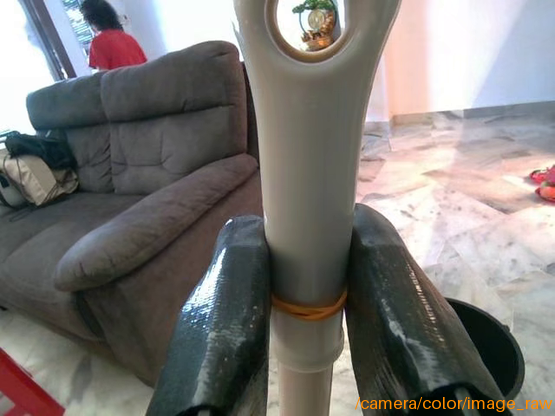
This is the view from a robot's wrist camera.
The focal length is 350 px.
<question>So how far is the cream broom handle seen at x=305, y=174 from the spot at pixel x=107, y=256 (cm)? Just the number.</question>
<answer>84.9</answer>
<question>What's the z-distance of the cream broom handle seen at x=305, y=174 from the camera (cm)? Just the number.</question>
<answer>6.9</answer>
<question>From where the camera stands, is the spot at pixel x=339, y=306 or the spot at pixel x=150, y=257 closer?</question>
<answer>spot at pixel x=339, y=306</answer>
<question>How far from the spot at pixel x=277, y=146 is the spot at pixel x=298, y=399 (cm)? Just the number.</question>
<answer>8.8</answer>
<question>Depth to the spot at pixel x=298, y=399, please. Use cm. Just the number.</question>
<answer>11.4</answer>
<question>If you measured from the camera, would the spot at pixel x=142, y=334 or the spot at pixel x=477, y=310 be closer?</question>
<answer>spot at pixel x=477, y=310</answer>
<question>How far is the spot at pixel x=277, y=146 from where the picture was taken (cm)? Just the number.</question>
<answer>6.9</answer>
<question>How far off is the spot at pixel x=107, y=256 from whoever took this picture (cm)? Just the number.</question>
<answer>81.0</answer>
